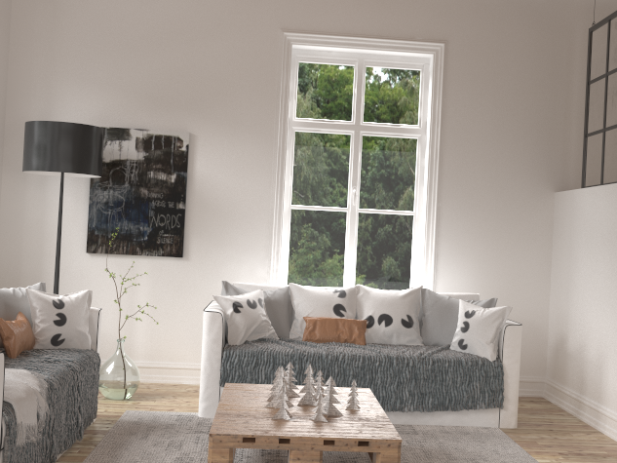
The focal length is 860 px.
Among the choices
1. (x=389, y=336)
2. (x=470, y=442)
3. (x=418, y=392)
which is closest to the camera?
(x=470, y=442)

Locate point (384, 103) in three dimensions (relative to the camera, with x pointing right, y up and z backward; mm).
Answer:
(582, 975, -6579)

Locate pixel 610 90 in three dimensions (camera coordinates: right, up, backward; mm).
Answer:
(2034, 952, -5736)

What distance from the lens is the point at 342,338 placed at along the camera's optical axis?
5.47 m

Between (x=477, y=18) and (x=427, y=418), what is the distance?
9.91 ft

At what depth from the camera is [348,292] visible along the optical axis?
5721 millimetres

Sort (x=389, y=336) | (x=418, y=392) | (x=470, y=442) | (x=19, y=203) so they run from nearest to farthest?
(x=470, y=442) < (x=418, y=392) < (x=389, y=336) < (x=19, y=203)

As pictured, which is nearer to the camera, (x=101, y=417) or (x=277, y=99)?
(x=101, y=417)

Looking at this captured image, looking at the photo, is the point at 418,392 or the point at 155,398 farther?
the point at 155,398

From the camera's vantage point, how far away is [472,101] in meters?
6.40

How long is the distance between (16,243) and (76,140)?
1128 millimetres

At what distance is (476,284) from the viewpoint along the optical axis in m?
6.39

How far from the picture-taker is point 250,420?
3740 millimetres

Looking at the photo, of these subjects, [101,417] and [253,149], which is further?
[253,149]

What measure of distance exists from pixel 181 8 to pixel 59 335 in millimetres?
2740

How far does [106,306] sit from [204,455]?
2281 mm

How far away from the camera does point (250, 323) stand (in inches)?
210

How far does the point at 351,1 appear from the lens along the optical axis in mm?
6364

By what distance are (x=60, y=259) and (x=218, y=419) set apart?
2952mm

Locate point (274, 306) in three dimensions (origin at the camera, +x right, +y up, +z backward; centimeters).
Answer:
(-22, -49, -562)

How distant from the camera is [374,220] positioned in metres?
6.57

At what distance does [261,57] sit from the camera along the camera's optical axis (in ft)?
20.8

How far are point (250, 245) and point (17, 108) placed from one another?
1928mm
